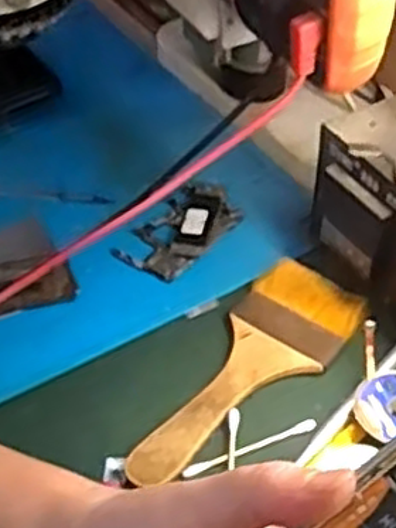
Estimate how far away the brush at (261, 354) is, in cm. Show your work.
Edges: (315, 271), (138, 487)
True size parallel to the image plane ≈ 14.5 cm
Apparent size = √((315 − 138)² + (487 − 271)²) = 279 px
Focal length ≈ 850 px
Depth = focal length × true size ÷ apparent size = 850 × 14.5 ÷ 279 = 44.2 cm
